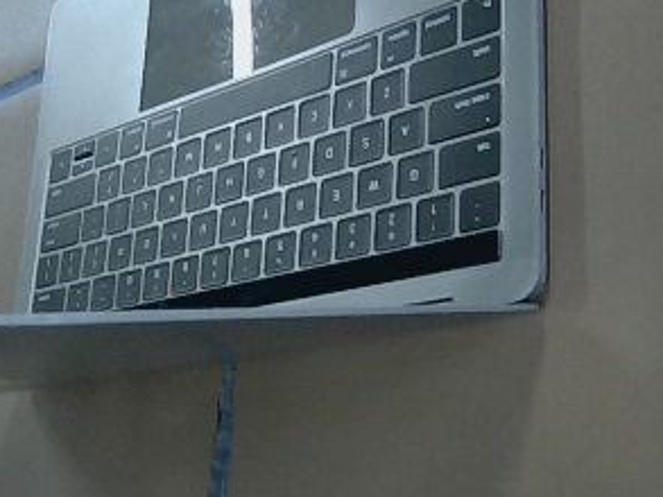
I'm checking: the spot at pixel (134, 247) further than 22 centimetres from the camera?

Yes

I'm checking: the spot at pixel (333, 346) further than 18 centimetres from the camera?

Yes

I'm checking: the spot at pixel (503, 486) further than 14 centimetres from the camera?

Yes

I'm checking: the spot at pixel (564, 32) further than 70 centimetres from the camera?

No

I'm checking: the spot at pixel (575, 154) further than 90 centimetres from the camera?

No

